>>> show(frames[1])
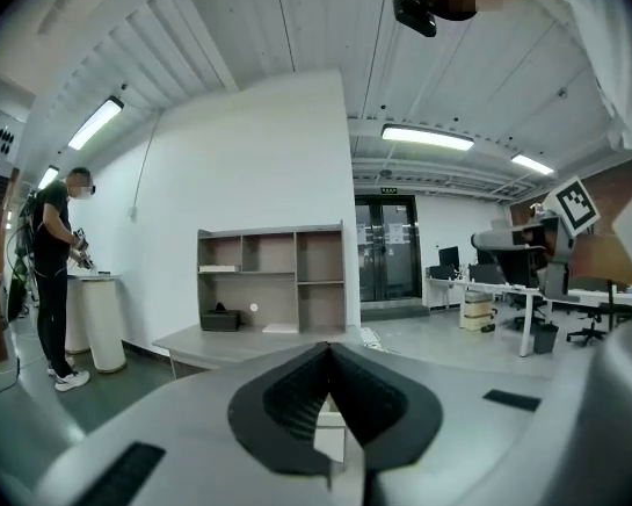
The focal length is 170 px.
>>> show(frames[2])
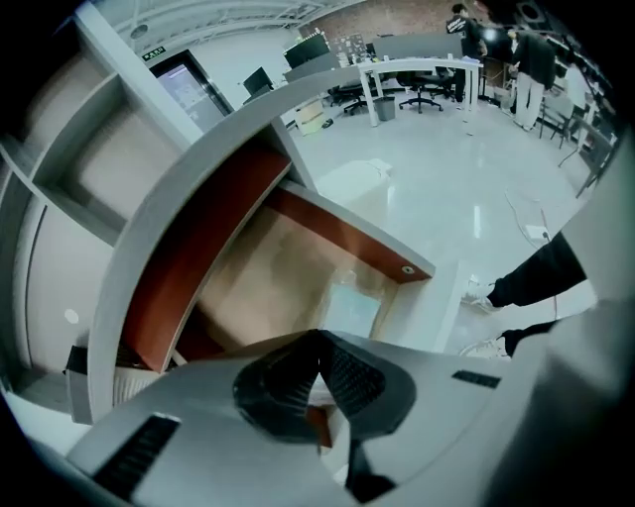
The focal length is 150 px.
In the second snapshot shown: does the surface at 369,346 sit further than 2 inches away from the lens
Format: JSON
{"value": true}
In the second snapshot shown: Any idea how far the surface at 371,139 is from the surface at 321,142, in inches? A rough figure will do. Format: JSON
{"value_in": 30}
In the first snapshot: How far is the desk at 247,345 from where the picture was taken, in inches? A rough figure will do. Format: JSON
{"value_in": 30}
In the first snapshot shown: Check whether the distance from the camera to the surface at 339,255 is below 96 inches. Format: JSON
{"value": true}
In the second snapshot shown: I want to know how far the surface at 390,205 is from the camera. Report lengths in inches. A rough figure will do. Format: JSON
{"value_in": 32}
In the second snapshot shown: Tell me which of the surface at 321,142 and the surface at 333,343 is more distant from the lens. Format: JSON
{"value": "surface at 321,142"}
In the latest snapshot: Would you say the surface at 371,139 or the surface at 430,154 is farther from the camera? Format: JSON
{"value": "surface at 371,139"}
